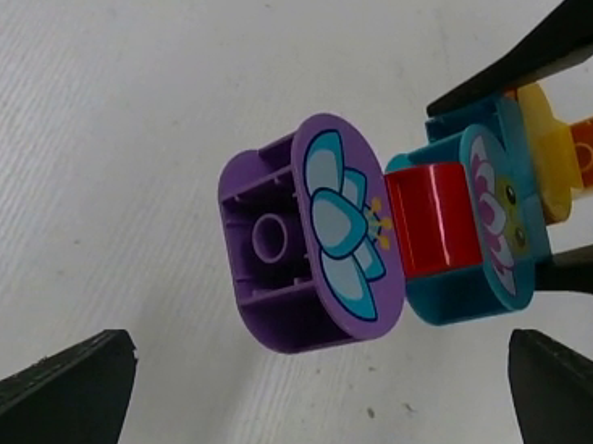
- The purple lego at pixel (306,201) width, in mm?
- Probably around 46 millimeters.
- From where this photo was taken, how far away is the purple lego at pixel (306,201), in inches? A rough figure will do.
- Its depth is about 6 inches.
